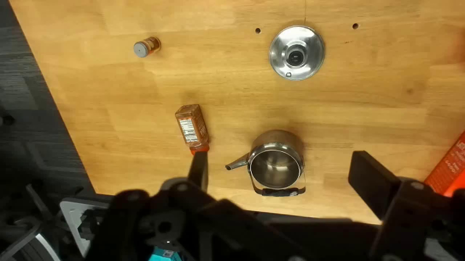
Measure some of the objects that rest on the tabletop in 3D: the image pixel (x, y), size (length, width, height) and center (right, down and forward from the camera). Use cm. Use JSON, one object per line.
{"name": "metal pot lid", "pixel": [297, 52], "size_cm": [9.1, 8.9, 2.5], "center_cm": [11.2, -13.4, 46.5]}
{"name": "small spice jar", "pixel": [142, 48], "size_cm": [2.7, 2.6, 5.7], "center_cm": [-15.8, -16.0, 50.5]}
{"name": "metal kettle", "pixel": [274, 162], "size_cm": [17.1, 15.1, 7.9], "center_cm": [7.5, 8.5, 57.2]}

